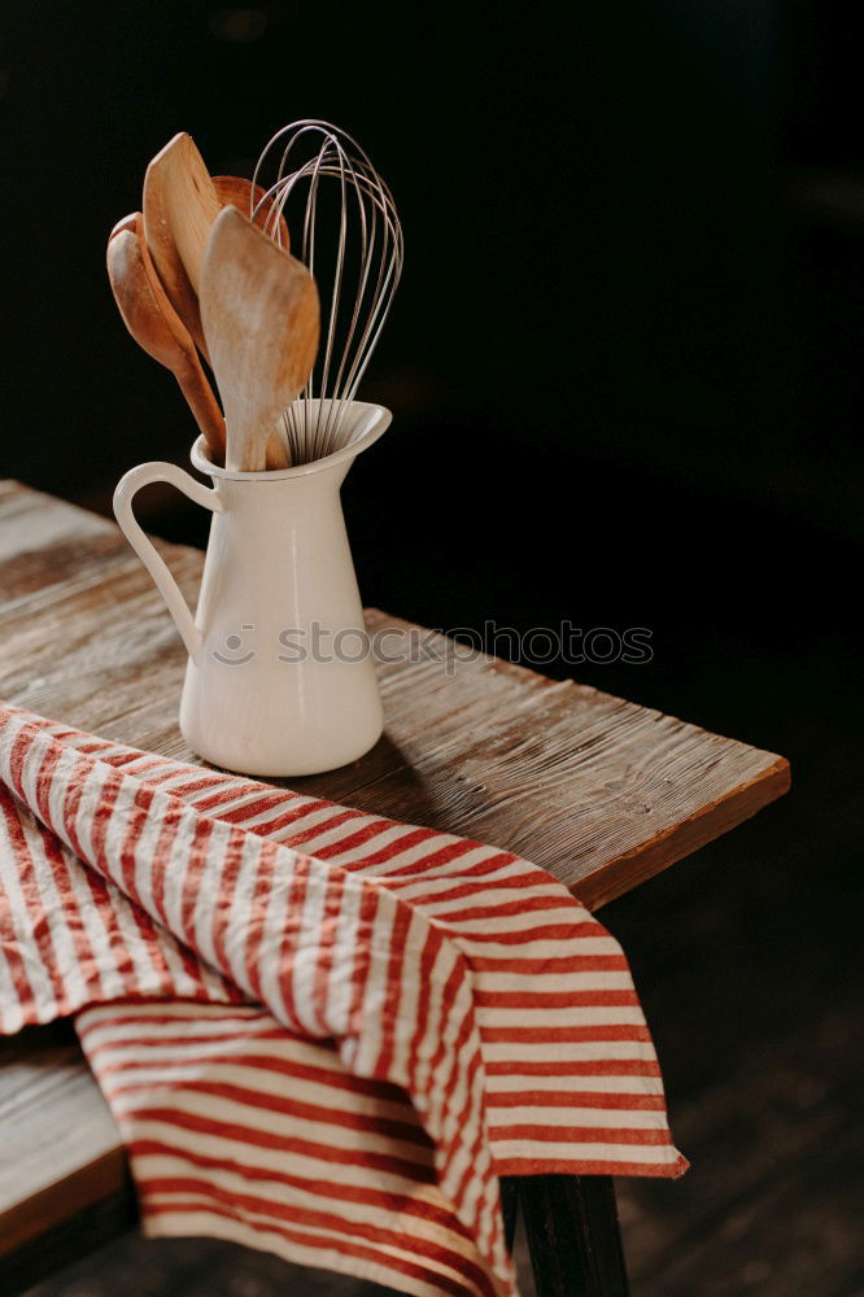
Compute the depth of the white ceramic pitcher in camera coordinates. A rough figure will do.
4 feet
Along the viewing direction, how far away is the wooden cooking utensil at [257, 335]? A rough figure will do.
4 feet
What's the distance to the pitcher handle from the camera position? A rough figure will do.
4 feet
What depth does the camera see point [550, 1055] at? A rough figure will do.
4 feet
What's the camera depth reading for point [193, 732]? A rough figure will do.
5 feet
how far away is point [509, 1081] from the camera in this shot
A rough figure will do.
4 feet
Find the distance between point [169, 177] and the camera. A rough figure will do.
4 feet
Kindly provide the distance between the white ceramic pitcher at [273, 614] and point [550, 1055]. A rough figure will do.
1 foot
